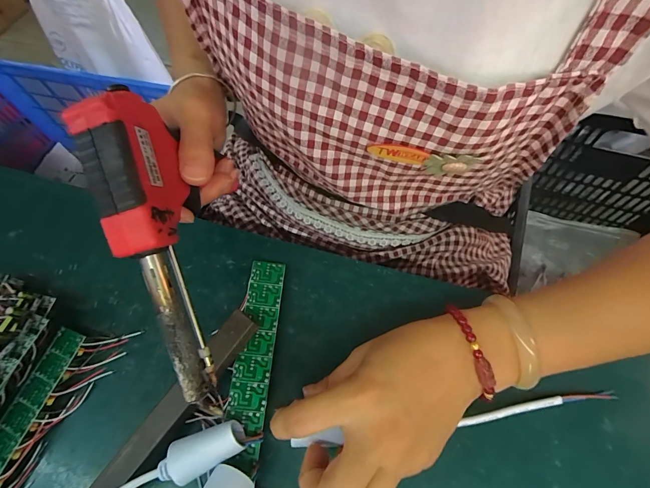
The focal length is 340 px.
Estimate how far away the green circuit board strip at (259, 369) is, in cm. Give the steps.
Endpoints: (267, 261), (238, 468)
Actual size ≈ 16.1 cm
Size in the image = √((267 - 238)² + (468 - 261)²) = 209 px
Distance = focal length × actual size / size in the image = 340 × 16.1 / 209 = 26.2 cm
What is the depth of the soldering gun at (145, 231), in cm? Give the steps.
Endpoints: (105, 91), (222, 413)
Actual size ≈ 19.9 cm
Size in the image = √((222 - 105)² + (413 - 91)²) = 343 px
Distance = focal length × actual size / size in the image = 340 × 19.9 / 343 = 19.7 cm
